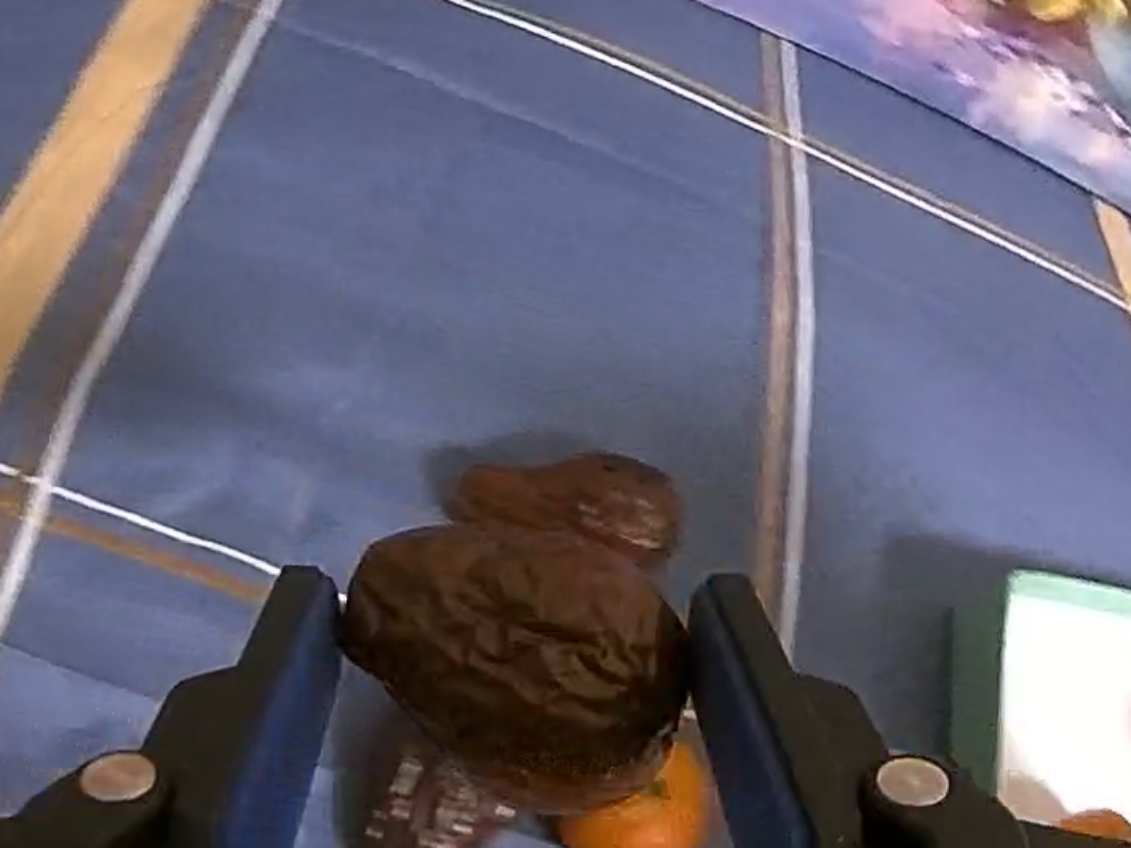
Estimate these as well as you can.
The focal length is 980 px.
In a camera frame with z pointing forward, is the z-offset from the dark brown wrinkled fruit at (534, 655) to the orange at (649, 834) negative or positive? positive
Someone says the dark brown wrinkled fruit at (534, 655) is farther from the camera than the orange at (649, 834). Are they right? no
